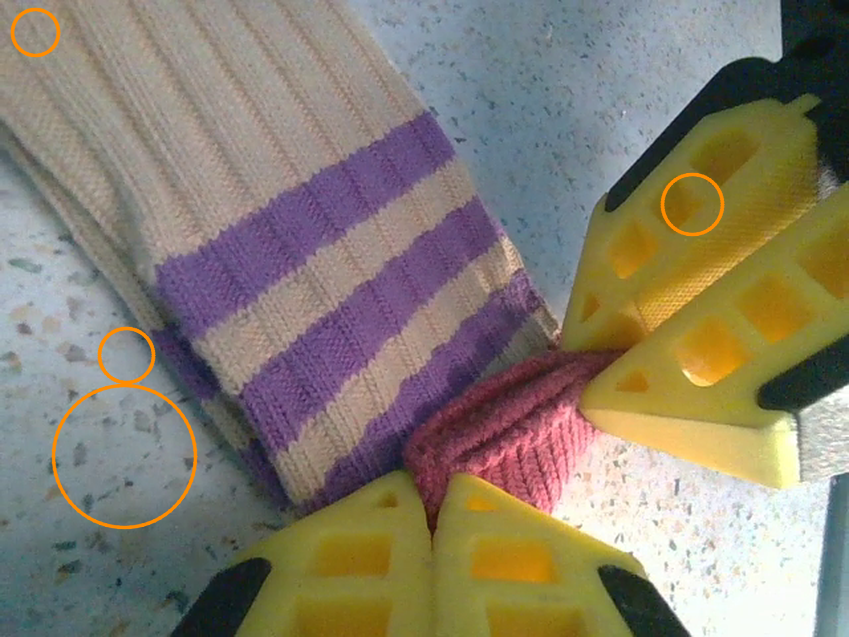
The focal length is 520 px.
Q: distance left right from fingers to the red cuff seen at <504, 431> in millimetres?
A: right by 13 mm
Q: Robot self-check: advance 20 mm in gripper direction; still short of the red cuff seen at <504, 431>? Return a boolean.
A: false
